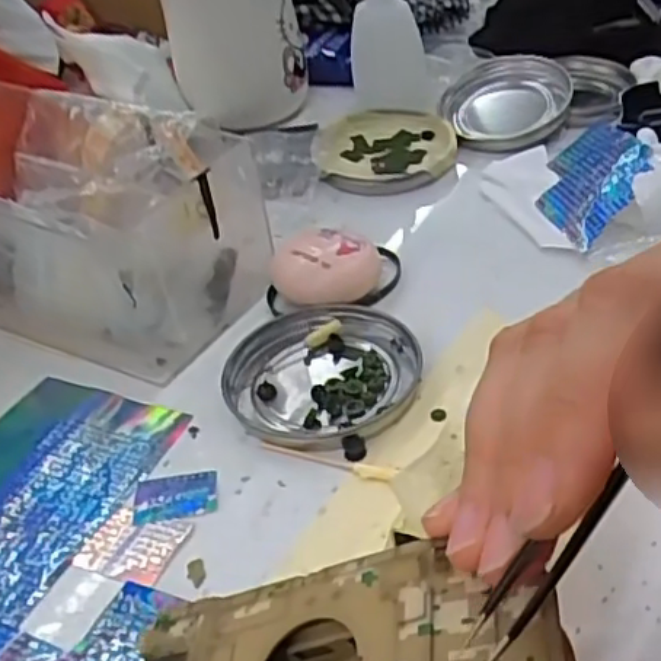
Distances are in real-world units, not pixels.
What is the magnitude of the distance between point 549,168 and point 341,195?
0.113m

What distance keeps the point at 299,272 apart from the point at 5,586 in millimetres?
170

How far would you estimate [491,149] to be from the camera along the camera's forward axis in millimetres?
479

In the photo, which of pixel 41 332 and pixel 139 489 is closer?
pixel 139 489

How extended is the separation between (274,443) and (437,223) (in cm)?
15.8

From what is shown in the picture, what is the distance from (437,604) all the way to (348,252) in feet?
0.786

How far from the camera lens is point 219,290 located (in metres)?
0.395

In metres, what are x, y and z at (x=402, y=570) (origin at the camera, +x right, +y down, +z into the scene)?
(0.015, 0.050, 0.167)

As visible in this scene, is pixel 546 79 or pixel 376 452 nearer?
pixel 376 452

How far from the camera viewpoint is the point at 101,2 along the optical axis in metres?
0.601

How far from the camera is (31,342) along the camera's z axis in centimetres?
39.9

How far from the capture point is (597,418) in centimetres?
12.8

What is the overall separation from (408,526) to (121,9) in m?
0.463

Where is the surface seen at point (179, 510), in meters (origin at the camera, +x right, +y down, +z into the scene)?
(-0.053, 0.066, 0.309)

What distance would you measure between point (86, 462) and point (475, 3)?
473 millimetres

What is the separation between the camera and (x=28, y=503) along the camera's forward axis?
321 millimetres

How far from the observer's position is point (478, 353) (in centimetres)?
34.2

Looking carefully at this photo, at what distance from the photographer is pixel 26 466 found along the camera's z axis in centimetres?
33.7

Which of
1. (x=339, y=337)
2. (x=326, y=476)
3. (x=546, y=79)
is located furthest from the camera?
(x=546, y=79)

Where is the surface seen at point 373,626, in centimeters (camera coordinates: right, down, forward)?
(0.9, 6.0, 16.2)

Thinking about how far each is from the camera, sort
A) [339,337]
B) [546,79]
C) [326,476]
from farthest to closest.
[546,79], [339,337], [326,476]

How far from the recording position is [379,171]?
1.555 ft
